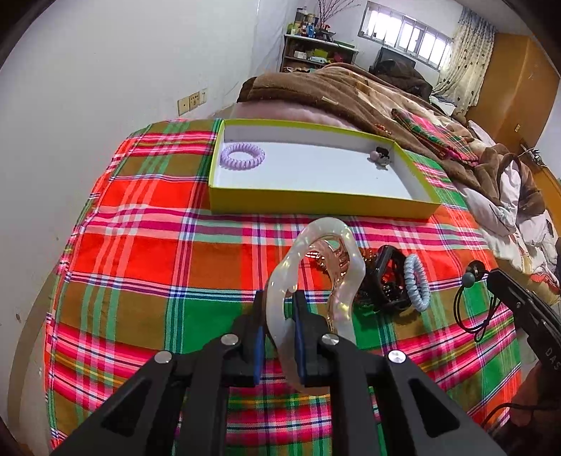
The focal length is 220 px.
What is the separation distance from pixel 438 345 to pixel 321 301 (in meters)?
0.131

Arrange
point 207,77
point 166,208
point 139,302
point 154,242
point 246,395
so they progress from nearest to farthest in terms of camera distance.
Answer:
point 246,395, point 139,302, point 154,242, point 166,208, point 207,77

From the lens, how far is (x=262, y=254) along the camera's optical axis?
0.599 feet

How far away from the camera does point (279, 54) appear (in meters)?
1.694

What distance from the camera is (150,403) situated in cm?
3.8

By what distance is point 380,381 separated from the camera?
0.189 ft

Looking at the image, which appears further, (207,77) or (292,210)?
(207,77)

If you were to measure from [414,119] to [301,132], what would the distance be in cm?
68.2

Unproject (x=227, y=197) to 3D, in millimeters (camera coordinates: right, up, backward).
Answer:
(-46, 27, -187)

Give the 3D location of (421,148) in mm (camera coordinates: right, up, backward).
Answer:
(403, 234, -503)

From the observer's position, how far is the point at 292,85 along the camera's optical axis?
17.80 inches

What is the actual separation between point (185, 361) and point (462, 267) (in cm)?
30.4

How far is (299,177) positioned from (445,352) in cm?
25.3

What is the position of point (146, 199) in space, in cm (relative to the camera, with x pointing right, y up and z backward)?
(-14.0, 3.1, -19.8)

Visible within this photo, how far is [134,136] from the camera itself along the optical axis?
0.280 meters

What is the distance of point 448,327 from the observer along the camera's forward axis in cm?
15.7

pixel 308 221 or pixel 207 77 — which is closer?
pixel 308 221

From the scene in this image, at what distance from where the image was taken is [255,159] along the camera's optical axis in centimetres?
25.6

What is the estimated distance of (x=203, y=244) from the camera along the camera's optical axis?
17.9 centimetres

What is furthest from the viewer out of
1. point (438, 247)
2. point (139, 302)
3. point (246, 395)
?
point (438, 247)

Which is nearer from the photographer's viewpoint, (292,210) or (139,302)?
(139,302)

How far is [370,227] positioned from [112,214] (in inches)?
10.82

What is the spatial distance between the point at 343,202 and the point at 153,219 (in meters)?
0.186
